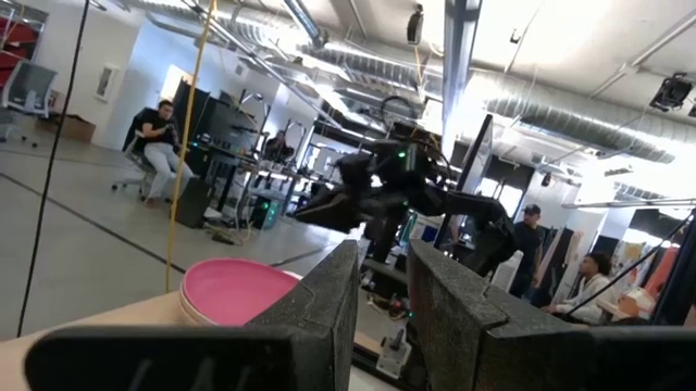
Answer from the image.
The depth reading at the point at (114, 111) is 513 cm.
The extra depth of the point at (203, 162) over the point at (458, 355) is 395 cm.
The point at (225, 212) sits 441 cm from the camera.
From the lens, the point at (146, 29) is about 530 cm away.
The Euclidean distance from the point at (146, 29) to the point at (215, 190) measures 310 cm.
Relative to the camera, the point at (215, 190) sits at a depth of 419 cm.
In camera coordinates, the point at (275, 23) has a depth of 438 cm.
